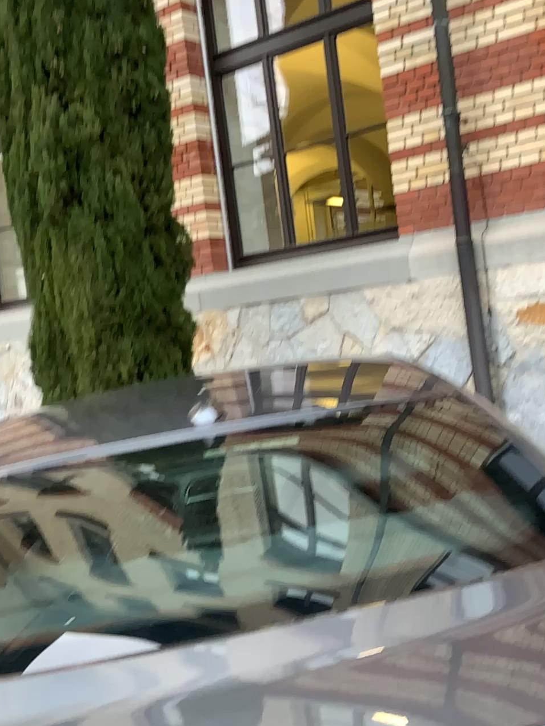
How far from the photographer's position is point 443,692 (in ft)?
3.41

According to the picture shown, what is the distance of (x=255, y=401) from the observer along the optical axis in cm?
190

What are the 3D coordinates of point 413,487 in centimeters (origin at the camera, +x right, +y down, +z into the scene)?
(27, 24, 172)

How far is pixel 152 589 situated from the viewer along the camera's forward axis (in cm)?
144

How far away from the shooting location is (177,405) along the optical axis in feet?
6.50

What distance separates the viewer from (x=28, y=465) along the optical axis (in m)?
1.87

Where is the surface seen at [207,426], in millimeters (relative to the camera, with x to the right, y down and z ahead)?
(-131, 131, 1872)

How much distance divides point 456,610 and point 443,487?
0.48 m

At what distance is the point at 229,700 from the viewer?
1.09 meters

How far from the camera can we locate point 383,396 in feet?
6.13

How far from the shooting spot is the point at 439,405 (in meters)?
1.85

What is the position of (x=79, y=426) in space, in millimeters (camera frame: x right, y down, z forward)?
(-418, 139, 2003)

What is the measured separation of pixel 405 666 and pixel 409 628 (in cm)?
11

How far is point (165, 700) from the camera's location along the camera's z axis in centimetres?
112

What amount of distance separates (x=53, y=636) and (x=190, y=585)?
0.21 meters
